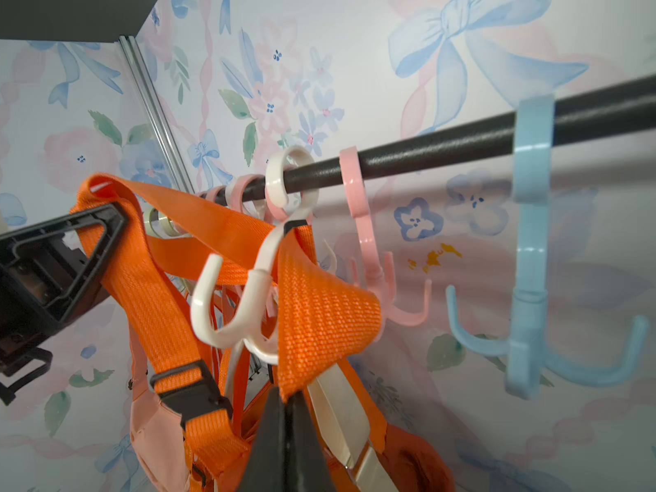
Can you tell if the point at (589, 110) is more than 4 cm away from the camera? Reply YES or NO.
YES
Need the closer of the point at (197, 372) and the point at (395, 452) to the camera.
point at (197, 372)
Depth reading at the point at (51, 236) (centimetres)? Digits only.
15.5
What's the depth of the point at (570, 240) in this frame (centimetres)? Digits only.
30.8
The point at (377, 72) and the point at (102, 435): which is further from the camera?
point at (102, 435)
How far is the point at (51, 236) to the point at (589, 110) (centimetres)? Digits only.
27.4
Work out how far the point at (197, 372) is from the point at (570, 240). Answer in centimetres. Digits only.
36.9
